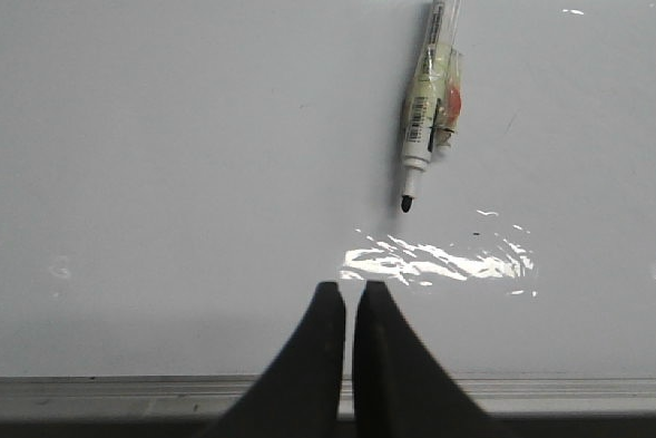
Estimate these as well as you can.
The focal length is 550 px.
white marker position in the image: (432,76)
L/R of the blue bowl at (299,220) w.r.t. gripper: No blue bowl in view
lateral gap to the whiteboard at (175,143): 0.087 metres to the left
